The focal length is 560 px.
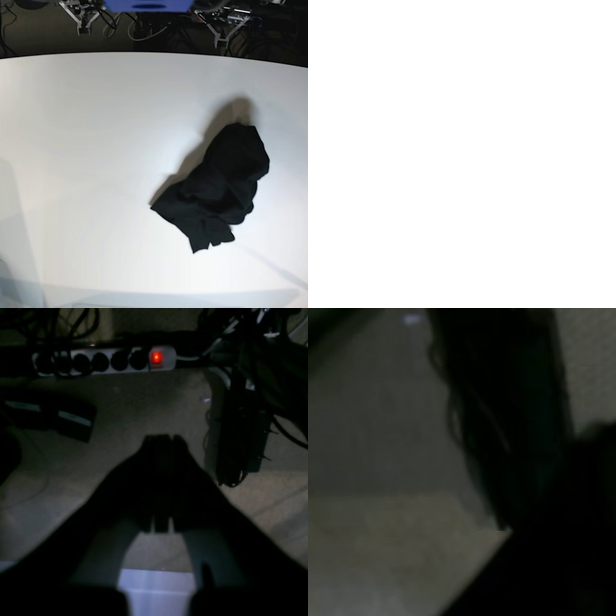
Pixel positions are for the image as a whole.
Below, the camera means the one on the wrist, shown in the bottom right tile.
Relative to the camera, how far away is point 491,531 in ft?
2.46

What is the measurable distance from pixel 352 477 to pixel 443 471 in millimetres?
107

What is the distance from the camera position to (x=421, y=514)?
753mm

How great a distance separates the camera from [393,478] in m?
0.73

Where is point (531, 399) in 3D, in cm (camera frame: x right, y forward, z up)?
(7.3, 60.5, 6.5)

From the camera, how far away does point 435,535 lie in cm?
76.5

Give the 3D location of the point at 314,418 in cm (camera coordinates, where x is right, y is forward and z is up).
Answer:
(-15.0, 70.6, 4.5)

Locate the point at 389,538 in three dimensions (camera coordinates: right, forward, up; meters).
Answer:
(-0.085, 0.785, -0.100)

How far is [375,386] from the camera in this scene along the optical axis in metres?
0.67

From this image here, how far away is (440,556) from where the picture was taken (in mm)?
784

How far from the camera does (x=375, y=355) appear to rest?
0.64m

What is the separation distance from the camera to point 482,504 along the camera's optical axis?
72.7 cm

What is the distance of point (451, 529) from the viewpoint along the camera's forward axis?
0.76 metres
